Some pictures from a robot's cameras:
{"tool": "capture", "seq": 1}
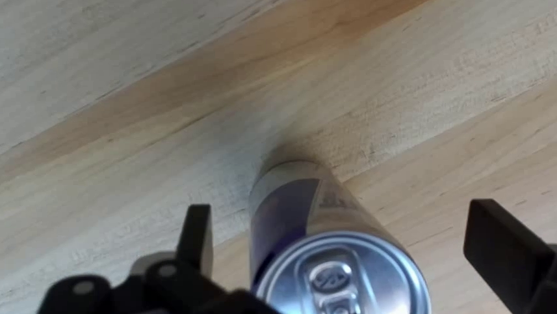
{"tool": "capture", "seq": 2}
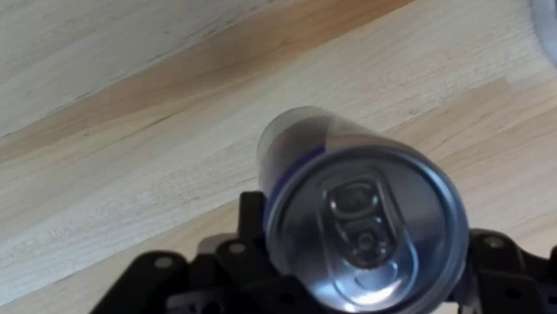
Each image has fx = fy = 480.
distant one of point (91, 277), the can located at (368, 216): point (91, 277)
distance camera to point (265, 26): 29 centimeters
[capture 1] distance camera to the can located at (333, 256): 14 centimeters
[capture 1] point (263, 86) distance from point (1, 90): 14 centimeters
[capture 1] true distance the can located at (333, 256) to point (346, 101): 13 centimeters
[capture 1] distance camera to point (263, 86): 25 centimeters
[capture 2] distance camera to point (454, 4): 30 centimeters
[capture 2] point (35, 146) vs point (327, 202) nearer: point (327, 202)
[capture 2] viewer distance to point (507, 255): 12 centimeters
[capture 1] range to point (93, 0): 24 centimeters
